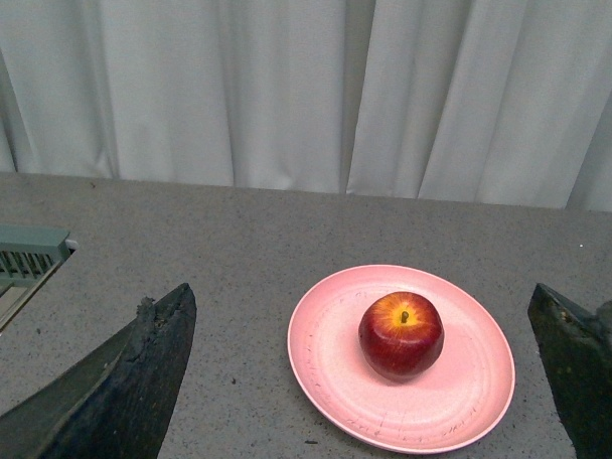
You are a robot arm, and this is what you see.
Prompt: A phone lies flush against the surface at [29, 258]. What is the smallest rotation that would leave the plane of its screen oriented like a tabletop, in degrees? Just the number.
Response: 89

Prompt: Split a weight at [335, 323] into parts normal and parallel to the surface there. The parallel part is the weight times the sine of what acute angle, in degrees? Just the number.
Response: 8

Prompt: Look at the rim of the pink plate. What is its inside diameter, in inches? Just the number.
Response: 8.5

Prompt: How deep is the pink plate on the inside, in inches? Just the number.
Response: 0.9

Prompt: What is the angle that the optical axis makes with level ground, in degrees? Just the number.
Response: 34

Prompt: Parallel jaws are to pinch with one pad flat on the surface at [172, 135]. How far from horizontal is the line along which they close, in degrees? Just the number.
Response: 1

